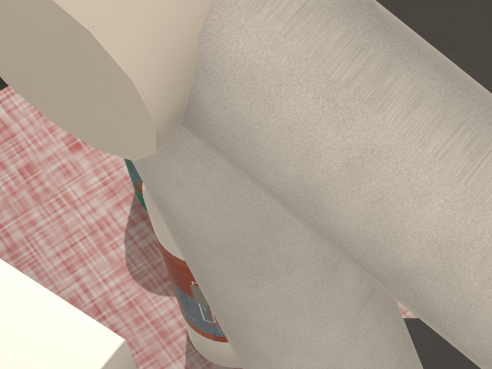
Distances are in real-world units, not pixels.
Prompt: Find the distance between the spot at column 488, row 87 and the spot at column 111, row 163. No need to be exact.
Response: 0.9 meters

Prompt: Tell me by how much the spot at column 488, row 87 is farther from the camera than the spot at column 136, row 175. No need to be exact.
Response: 0.9 meters

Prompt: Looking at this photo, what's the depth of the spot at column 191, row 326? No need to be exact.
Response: 1.3 meters

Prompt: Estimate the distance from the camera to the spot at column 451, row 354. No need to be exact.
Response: 1.3 meters

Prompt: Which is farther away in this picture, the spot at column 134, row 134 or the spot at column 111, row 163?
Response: the spot at column 111, row 163

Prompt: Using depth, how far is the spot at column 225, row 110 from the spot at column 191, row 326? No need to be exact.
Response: 0.6 meters

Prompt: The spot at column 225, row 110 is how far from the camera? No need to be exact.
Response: 0.7 meters

